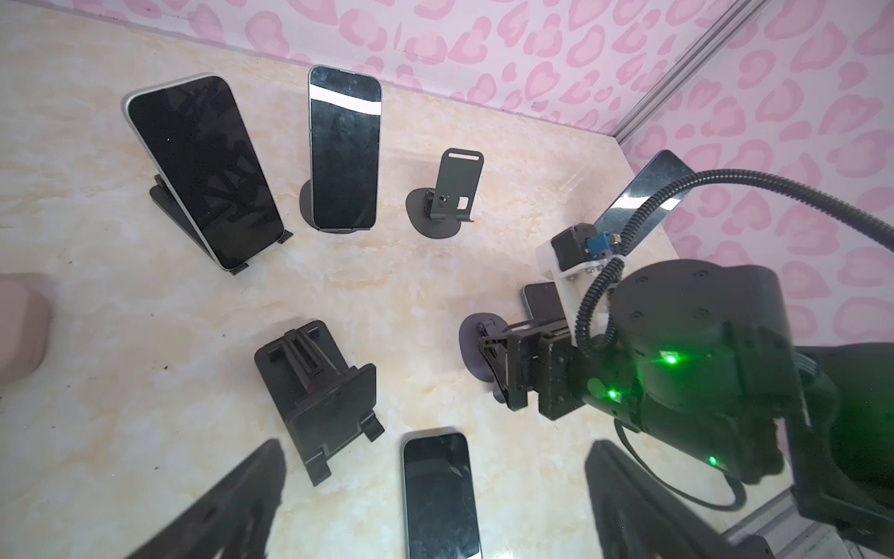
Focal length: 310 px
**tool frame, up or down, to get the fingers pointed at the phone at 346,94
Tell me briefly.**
It's up.

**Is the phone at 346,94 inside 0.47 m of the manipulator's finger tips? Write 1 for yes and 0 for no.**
1

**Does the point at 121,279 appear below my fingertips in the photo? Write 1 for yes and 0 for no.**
0.

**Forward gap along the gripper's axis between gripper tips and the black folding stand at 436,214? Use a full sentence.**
The forward offset of the black folding stand at 436,214 from the gripper's fingertips along the gripper's pointing direction is 13.1 in.

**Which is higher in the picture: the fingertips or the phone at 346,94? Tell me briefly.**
The phone at 346,94 is higher in the picture.

